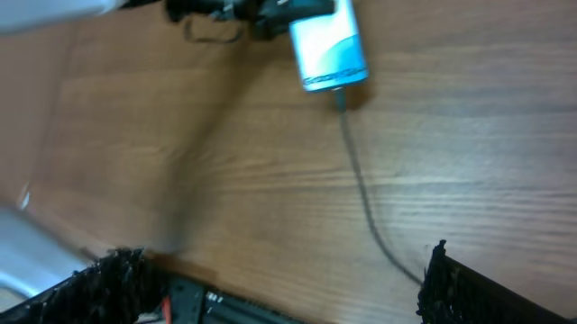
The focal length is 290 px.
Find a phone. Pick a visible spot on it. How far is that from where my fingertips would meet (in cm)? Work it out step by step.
Where the fingertips would meet: at (285, 267), depth ≈ 9.5 cm
Phone: at (327, 45), depth ≈ 34.5 cm
Ahead = object depth - fingertip depth = 34.5 - 9.5 = 25.0 cm
Right of the fingertips ≈ 5.0 cm
Down from the fingertips ≈ -17.1 cm
Straight-line distance = √(ahead² + right² + down²) = √(25.0² + 5.0² + (-17.1)²) = 30.7 cm
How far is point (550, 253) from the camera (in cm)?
28.4
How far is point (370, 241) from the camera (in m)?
0.36
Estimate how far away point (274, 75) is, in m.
0.47
